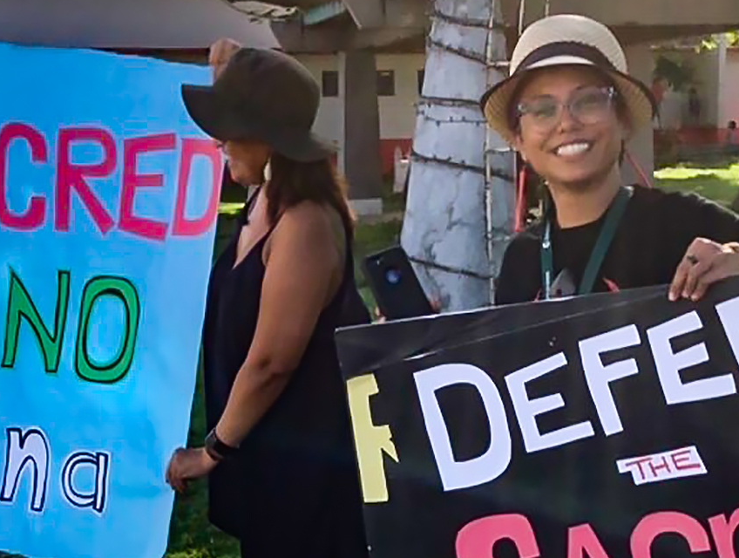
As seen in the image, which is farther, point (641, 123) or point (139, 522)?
point (139, 522)

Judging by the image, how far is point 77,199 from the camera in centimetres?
331

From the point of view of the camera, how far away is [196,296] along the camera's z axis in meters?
3.14

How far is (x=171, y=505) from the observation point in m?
3.23

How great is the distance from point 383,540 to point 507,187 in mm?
4512

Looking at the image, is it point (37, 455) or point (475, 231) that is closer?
point (37, 455)

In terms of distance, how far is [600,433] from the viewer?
7.64ft

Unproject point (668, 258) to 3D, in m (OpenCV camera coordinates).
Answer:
(0.52, -0.04, 2.39)

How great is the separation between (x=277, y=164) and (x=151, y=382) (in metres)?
0.61

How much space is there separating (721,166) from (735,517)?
30673 mm

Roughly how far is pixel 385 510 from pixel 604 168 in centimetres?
71

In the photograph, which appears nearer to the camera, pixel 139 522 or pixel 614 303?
pixel 614 303

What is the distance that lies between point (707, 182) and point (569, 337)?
22.8 meters

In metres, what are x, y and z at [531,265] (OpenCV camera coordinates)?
(0.30, -0.03, 2.57)

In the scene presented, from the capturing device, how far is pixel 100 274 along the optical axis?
3.27 metres

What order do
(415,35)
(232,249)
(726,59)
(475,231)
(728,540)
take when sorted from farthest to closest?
(726,59)
(415,35)
(475,231)
(232,249)
(728,540)

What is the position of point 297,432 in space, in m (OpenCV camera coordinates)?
(-0.16, 0.34, 3.06)

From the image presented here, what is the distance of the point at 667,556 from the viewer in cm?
230

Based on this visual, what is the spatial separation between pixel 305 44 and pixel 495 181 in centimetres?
1356

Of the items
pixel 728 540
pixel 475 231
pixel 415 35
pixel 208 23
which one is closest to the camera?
pixel 728 540

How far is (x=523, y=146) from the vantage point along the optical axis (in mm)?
2494

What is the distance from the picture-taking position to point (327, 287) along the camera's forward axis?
3005 mm

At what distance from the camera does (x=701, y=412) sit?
7.52 ft
